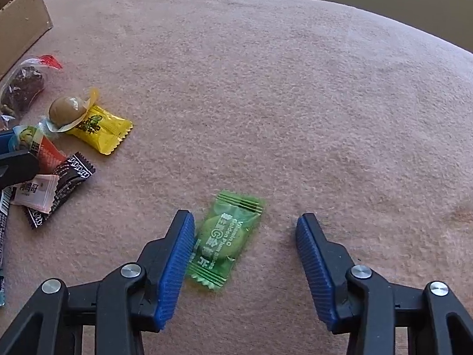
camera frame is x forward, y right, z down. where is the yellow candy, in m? (0.151, -0.084, -0.011)
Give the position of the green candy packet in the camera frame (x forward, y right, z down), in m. (0.126, -0.003, 0.031)
